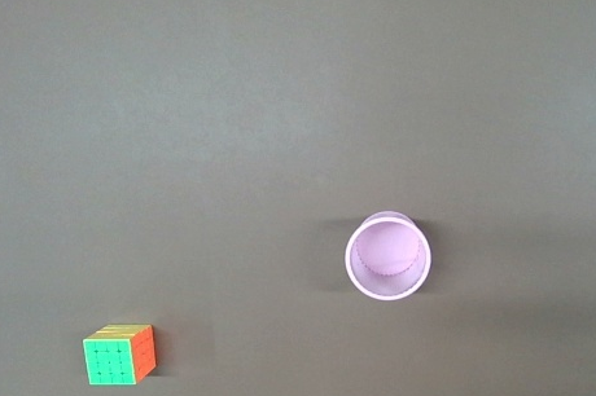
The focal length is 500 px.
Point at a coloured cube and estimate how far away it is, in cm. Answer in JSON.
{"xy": [119, 355], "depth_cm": 61.1}
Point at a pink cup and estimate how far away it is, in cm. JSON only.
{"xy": [388, 251], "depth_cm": 62.3}
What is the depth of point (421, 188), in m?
0.611
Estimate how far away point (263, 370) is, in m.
0.669
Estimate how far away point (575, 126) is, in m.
0.588
